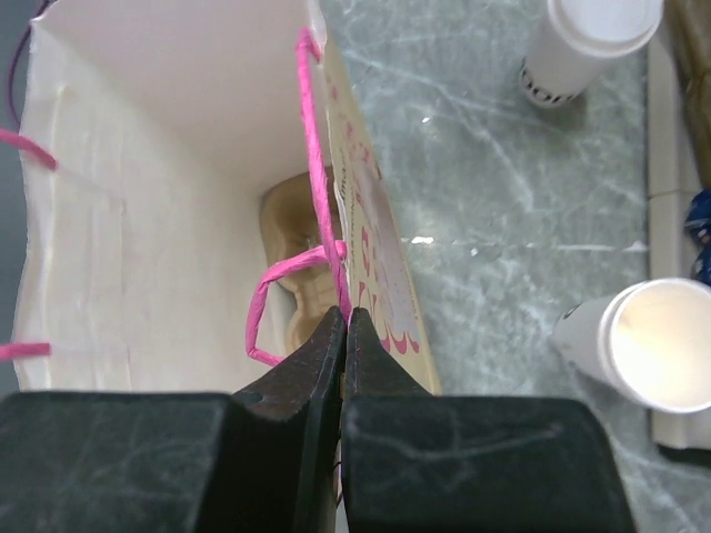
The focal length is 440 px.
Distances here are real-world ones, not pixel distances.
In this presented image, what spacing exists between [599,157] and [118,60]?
16.58 inches

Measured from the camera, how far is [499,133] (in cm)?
44.0

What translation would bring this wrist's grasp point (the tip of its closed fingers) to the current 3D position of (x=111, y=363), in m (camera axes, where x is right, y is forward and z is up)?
(-0.111, 0.051, -0.028)

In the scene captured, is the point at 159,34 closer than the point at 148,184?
Yes

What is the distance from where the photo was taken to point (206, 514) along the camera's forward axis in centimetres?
3.0

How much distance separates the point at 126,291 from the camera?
21.8cm

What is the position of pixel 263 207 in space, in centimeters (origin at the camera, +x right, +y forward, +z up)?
(-8.4, 36.6, 4.8)

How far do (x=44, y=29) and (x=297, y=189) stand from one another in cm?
20.1

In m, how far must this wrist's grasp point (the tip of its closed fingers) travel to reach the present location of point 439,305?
0.28

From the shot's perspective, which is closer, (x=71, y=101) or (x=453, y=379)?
(x=71, y=101)

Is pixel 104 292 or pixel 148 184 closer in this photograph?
pixel 104 292

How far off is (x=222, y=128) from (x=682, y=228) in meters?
0.41

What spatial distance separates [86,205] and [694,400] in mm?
375

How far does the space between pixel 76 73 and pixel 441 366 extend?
1.146 ft

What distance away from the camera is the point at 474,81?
0.45 m

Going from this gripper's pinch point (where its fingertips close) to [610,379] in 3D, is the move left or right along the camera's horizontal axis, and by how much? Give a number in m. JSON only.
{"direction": "right", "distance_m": 0.179}

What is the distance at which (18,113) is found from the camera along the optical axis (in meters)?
0.45

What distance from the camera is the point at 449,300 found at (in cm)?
42.0

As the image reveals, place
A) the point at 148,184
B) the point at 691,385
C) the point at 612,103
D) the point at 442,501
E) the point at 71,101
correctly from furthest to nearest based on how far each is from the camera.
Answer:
1. the point at 612,103
2. the point at 691,385
3. the point at 148,184
4. the point at 71,101
5. the point at 442,501

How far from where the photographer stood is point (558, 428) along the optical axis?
3.2 centimetres

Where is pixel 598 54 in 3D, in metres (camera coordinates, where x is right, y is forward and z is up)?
(0.180, 0.332, 0.161)

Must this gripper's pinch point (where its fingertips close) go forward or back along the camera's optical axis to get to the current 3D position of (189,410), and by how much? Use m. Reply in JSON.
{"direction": "back", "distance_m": 0.116}

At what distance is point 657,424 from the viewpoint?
0.39 metres

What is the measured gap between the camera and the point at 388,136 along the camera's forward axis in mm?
441

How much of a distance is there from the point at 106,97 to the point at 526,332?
14.84 inches

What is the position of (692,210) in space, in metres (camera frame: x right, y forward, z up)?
(0.297, 0.391, 0.049)

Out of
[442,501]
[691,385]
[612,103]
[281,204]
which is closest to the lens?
[442,501]
